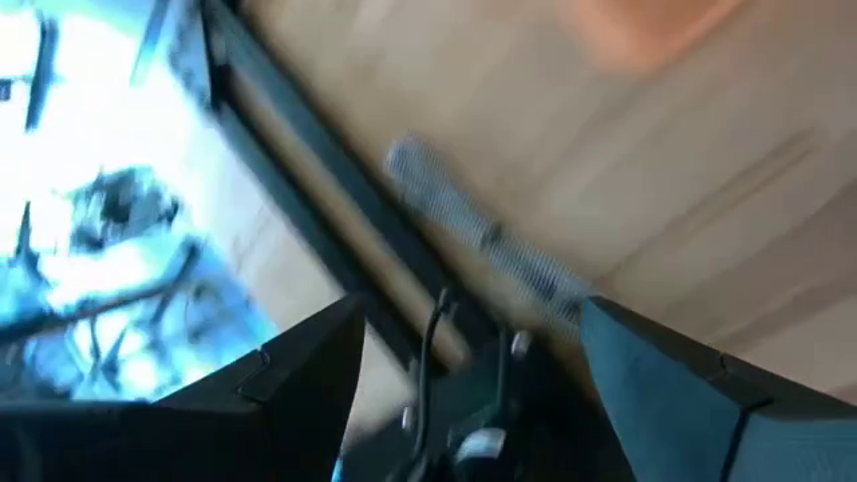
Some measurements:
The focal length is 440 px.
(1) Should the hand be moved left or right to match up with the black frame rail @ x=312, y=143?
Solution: I'd say left.
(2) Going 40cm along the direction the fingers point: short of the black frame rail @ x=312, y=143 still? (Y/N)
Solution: N
